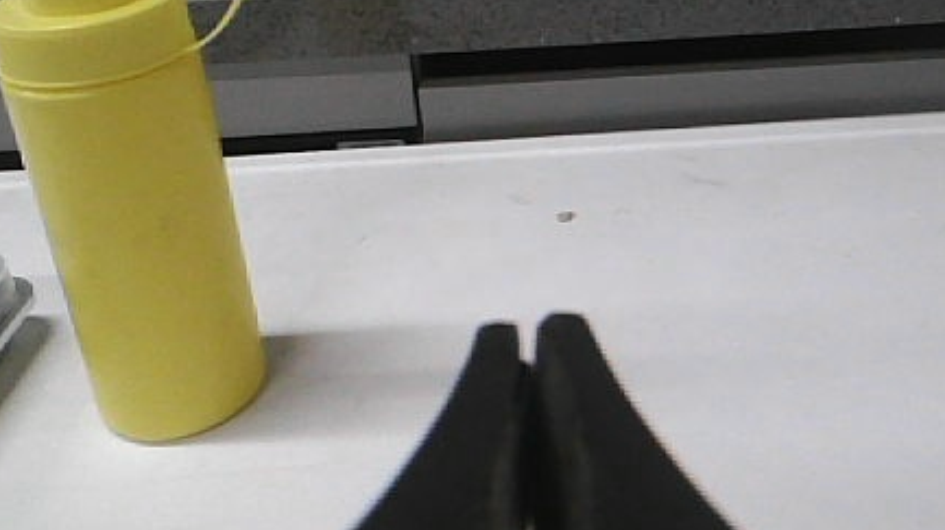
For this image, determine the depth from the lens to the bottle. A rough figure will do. 337 millimeters
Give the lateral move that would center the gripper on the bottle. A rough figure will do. 138 millimeters to the left
